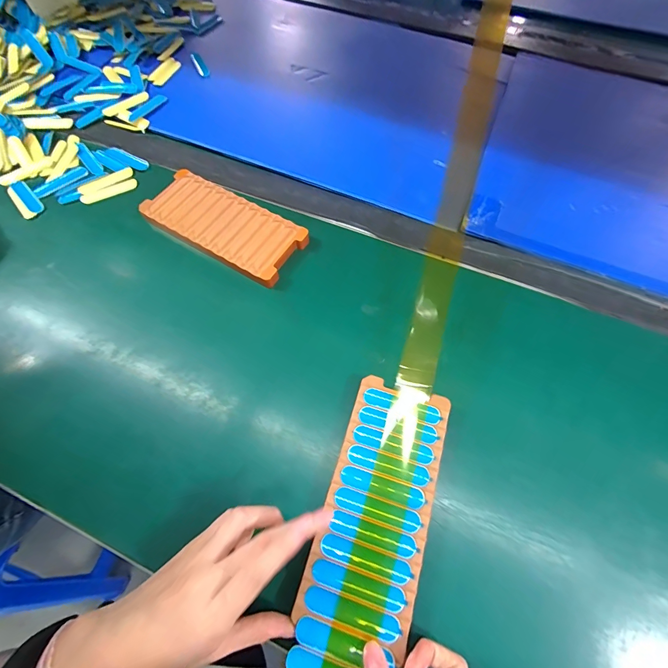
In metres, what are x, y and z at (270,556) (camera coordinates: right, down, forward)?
(-0.035, 0.124, 0.193)

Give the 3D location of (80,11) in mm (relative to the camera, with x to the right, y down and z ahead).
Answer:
(-415, -528, 566)

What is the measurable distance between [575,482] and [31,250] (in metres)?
0.57

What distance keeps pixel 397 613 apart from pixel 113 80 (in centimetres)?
71.4

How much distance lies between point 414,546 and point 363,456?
6.7cm

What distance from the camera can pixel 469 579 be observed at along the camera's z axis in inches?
9.63

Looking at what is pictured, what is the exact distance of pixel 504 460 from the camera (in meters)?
0.28

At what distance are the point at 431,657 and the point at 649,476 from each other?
0.22 m

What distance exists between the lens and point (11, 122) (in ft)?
1.52

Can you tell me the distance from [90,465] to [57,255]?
0.24 metres

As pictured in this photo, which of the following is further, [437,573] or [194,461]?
[194,461]

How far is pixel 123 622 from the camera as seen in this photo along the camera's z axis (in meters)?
0.20

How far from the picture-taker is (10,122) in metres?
0.46

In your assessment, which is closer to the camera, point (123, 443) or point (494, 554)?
point (494, 554)

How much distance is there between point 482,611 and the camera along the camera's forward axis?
0.24 metres

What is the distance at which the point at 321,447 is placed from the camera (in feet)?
0.93

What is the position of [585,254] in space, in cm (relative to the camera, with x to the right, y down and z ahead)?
(26.6, -8.4, 36.6)

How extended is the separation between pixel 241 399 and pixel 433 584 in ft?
0.66

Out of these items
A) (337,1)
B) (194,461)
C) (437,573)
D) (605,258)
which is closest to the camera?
(437,573)

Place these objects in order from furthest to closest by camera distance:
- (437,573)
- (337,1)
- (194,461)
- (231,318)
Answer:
(337,1) → (231,318) → (194,461) → (437,573)

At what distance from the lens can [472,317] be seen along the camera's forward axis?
0.33 m

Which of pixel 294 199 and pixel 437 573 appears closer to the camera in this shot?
pixel 437 573

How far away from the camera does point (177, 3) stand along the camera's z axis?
1.954ft
